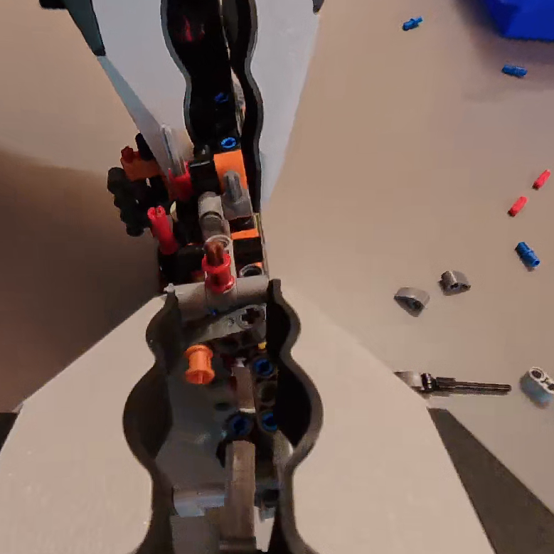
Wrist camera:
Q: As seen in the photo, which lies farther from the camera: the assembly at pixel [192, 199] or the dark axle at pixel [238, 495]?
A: The assembly, it's more distant.
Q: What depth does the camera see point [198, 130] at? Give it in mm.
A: Somewhere near 198 mm.
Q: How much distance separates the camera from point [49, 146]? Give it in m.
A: The depth is 0.324 m.
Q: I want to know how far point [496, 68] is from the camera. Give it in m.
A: Maybe 0.447 m.
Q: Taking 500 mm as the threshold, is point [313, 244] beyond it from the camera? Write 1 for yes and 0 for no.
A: 0
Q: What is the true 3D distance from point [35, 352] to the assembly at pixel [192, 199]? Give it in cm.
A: About 11.4 cm apart.
